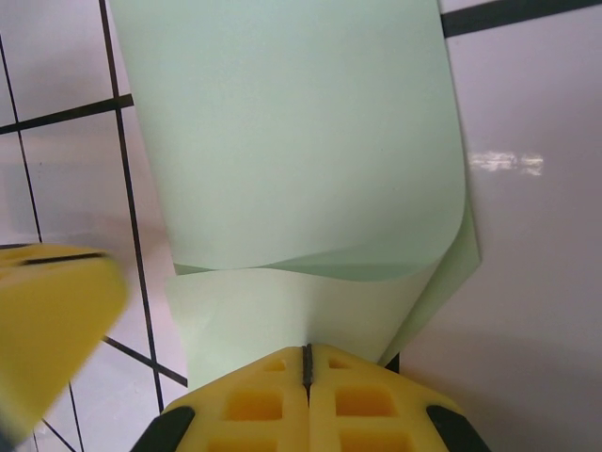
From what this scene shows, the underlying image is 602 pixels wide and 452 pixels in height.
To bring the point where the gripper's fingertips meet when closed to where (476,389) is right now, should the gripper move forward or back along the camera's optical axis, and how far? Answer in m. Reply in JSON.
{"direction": "back", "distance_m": 0.022}

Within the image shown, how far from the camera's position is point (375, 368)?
0.076 meters

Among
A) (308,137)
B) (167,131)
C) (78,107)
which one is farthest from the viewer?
(78,107)

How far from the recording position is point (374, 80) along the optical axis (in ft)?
0.234

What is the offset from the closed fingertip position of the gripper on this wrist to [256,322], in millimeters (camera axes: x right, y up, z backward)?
(-15, 8, -13)

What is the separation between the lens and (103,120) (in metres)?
0.135

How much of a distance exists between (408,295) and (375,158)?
2.8 centimetres

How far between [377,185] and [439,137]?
0.59 inches

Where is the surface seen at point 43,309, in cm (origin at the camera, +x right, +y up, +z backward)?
(-6.0, -1.8, -8.6)

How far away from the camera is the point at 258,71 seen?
0.288ft

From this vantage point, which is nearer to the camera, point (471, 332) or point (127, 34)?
point (471, 332)

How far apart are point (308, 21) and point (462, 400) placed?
84 millimetres

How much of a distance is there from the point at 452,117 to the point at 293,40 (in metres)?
0.039

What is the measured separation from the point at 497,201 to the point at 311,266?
0.043 metres

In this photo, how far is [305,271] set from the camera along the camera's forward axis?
0.091 meters

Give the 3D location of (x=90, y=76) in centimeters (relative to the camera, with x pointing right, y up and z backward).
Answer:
(-7.7, 5.6, -13.4)

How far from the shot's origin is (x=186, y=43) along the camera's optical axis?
0.330 ft

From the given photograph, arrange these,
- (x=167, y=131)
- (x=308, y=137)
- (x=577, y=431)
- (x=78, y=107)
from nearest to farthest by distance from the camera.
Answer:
(x=577, y=431), (x=308, y=137), (x=167, y=131), (x=78, y=107)

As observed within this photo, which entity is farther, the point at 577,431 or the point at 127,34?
the point at 127,34

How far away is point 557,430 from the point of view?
6.4cm

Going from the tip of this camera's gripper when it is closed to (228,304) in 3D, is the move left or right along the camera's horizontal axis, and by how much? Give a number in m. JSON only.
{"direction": "left", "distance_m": 0.024}

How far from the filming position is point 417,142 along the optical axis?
0.069 meters

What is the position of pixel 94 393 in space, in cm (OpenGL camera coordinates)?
(-10.9, -8.6, -19.5)

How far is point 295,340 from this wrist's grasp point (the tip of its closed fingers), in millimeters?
8

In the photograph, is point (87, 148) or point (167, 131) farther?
point (87, 148)

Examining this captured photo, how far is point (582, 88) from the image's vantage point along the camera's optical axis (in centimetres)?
5.3
